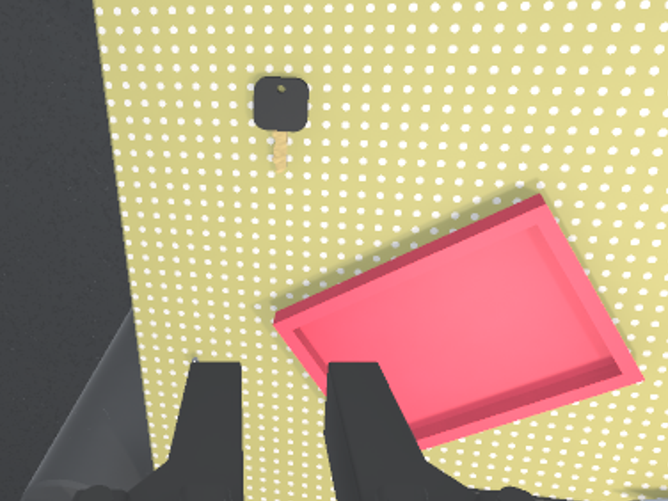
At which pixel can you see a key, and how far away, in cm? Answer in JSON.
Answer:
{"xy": [281, 111], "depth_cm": 30.6}

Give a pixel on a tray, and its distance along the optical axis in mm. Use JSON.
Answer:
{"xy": [469, 327], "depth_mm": 364}

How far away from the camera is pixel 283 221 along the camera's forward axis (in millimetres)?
341

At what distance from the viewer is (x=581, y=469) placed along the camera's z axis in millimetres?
413

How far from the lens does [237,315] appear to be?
0.374 meters

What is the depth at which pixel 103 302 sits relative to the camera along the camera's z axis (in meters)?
1.443

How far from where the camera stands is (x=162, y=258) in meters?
0.357
